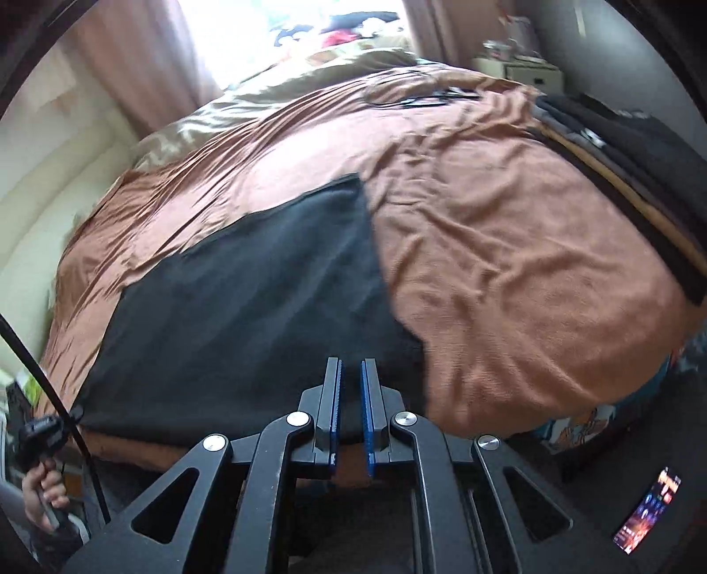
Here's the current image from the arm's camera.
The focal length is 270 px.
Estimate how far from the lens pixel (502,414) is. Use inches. 5.6 in
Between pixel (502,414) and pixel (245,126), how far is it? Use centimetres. 101.2 cm
